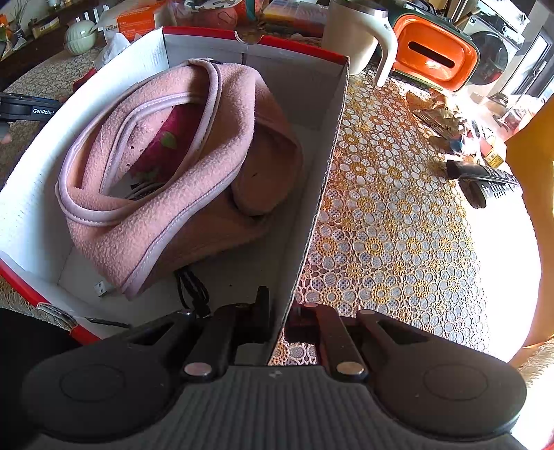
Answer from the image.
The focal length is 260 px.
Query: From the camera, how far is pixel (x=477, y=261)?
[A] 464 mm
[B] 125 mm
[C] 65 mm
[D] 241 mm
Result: D
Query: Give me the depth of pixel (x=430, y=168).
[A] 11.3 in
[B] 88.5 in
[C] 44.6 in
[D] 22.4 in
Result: A
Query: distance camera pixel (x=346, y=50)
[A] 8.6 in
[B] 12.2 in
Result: B
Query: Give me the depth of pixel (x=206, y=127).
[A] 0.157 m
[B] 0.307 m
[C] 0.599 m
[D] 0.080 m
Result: A
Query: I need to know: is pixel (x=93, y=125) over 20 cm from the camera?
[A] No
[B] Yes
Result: A
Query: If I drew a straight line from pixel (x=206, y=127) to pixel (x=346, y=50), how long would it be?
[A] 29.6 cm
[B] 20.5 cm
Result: A
